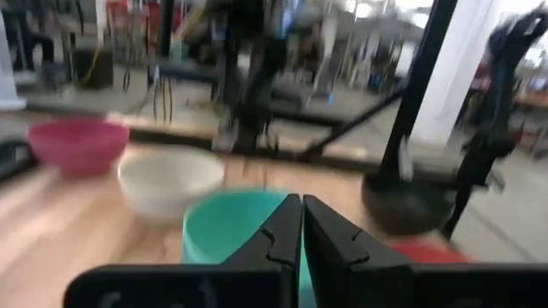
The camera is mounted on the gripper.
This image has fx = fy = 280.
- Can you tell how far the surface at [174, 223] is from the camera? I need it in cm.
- 41.5 cm
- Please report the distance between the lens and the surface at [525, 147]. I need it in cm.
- 377.6 cm
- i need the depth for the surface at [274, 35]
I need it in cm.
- 33.7 cm
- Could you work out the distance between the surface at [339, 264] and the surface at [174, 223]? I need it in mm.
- 396 mm
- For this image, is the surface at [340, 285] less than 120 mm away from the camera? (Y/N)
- Y
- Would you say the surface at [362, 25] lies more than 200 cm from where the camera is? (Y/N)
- Y
